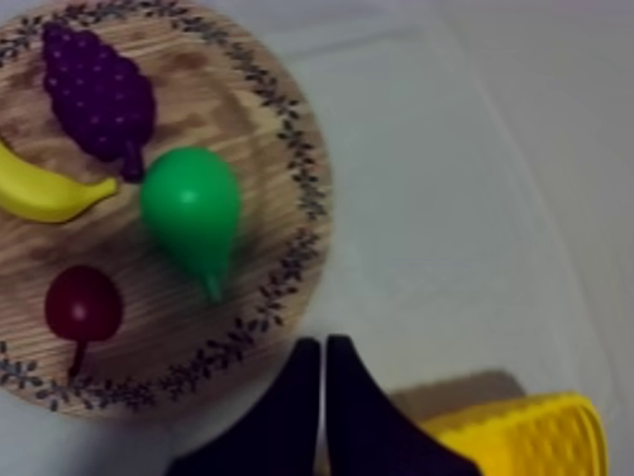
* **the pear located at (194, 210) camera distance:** 11 in.
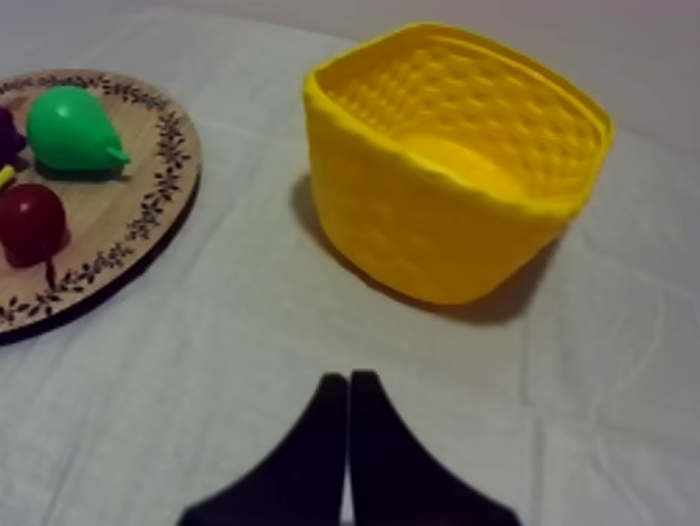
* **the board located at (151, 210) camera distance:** 13 in.
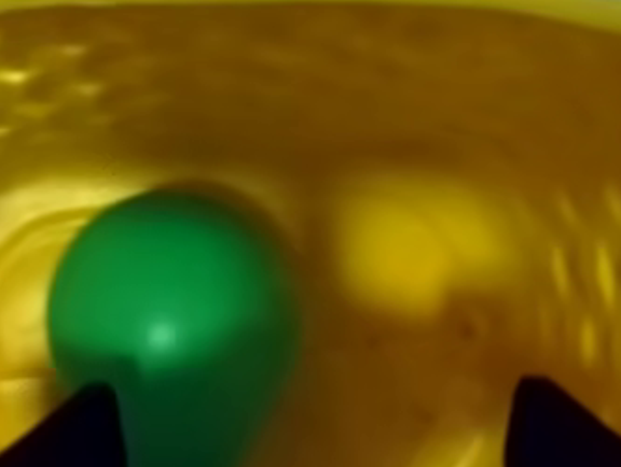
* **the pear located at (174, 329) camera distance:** 6 in.
